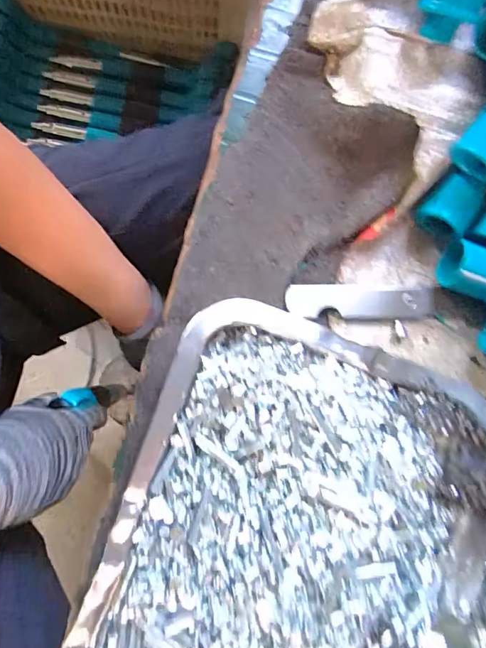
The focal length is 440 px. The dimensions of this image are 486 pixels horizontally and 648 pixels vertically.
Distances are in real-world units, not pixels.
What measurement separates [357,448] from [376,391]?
33mm

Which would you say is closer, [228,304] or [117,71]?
[228,304]

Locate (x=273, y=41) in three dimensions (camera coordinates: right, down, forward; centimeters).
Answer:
(2.2, -19.9, 28.6)

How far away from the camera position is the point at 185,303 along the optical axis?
0.272 m

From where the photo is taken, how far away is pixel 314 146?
0.280 metres

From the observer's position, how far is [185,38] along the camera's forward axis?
757 millimetres

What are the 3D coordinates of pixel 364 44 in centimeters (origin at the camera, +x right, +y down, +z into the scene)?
(7.5, -17.4, 25.6)

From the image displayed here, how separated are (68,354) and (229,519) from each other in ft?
2.123

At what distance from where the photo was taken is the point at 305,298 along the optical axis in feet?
0.907

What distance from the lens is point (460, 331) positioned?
0.296 m

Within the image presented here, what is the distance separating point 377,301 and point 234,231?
10.0 centimetres

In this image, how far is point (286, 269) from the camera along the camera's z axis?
0.278 metres

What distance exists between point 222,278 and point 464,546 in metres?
0.191

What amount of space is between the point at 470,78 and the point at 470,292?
0.128 meters

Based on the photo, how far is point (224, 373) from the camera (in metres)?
0.252

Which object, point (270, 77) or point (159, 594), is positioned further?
point (270, 77)

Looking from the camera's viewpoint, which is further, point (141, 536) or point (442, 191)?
point (442, 191)

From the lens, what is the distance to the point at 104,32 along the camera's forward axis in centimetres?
76.7

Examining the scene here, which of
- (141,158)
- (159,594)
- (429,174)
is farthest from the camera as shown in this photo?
(141,158)

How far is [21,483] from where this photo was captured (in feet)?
1.209

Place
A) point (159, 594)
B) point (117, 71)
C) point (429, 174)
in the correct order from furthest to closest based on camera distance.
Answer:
point (117, 71) → point (429, 174) → point (159, 594)

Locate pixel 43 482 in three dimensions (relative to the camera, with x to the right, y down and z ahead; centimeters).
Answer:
(-16.6, 12.6, 37.8)

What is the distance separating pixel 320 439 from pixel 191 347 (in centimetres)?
8.5
